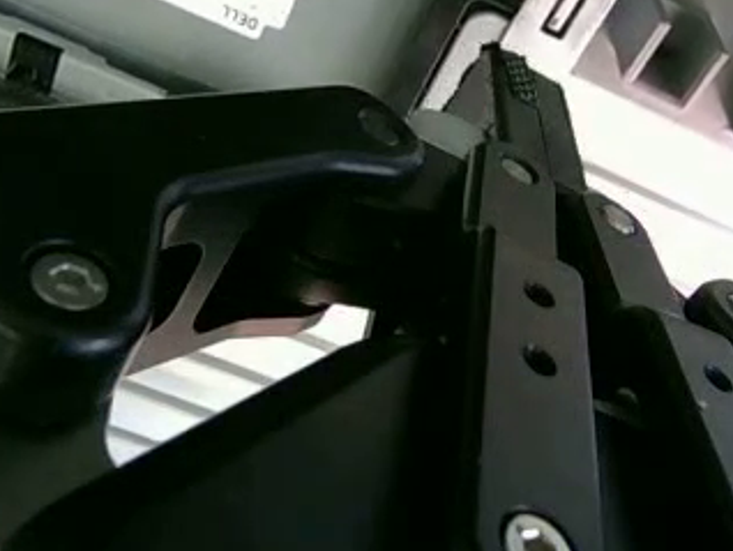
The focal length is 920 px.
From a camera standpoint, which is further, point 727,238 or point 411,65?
point 727,238

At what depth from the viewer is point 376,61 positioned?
21.3 centimetres

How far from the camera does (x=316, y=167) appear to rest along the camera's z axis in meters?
0.104

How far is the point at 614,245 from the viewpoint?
0.377 ft

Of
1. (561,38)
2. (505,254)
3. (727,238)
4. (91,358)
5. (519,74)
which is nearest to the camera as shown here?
(91,358)

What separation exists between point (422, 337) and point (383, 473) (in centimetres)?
2.0

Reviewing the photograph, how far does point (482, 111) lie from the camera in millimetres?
143

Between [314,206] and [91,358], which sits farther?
[314,206]

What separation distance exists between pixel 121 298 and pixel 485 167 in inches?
2.22

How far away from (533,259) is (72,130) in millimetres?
49

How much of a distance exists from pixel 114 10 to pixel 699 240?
0.309 m

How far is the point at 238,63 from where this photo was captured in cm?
21.7

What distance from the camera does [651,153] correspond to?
398 millimetres

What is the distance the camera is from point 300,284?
11.0cm

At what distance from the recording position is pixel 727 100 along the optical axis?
14.67 inches

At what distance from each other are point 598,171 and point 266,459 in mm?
358

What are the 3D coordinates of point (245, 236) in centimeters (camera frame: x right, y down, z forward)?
(-1.4, -0.5, 10.7)

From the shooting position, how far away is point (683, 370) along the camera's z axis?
0.091 metres

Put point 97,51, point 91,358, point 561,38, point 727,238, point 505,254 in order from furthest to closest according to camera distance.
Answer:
1. point 727,238
2. point 97,51
3. point 561,38
4. point 505,254
5. point 91,358

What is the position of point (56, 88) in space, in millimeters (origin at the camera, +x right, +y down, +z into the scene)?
(-73, -44, 217)

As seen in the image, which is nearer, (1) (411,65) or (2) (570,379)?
(2) (570,379)

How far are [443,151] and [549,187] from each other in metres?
0.016

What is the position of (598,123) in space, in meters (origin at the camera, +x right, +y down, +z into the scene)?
(0.102, -0.067, 0.392)
